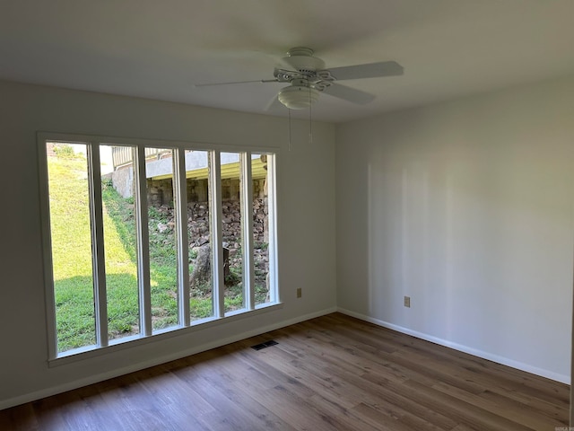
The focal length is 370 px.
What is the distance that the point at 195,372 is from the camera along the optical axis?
3.18m

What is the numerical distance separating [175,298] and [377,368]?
6.37 ft

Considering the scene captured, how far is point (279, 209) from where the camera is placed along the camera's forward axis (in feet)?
13.6

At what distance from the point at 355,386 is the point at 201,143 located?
2530 millimetres

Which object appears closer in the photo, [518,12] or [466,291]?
[518,12]

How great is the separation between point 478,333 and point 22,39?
13.0 feet

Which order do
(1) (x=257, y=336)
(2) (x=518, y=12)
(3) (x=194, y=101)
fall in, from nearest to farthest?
(2) (x=518, y=12) → (3) (x=194, y=101) → (1) (x=257, y=336)

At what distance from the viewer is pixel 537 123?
9.65ft

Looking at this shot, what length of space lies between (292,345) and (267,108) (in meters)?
2.35

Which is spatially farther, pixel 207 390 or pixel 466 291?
pixel 466 291

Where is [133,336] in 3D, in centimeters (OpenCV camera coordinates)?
(-136, 107, 329)

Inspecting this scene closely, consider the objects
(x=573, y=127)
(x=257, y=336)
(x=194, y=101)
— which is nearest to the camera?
(x=573, y=127)

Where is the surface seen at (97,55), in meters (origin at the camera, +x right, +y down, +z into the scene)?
(-1.11, -0.93, 2.16)

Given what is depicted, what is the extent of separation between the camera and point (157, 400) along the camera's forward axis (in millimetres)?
2760

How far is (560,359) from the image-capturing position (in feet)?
9.48

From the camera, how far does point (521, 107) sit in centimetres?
302

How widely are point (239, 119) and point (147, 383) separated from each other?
2.55 meters

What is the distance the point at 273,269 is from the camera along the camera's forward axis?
4195mm

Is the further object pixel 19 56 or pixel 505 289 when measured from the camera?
pixel 505 289

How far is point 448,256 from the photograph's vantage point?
3561mm

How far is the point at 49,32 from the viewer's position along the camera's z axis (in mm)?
1842

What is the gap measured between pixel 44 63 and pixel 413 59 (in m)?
2.28

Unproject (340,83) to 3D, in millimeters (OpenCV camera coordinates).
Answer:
(397, -978, 2764)
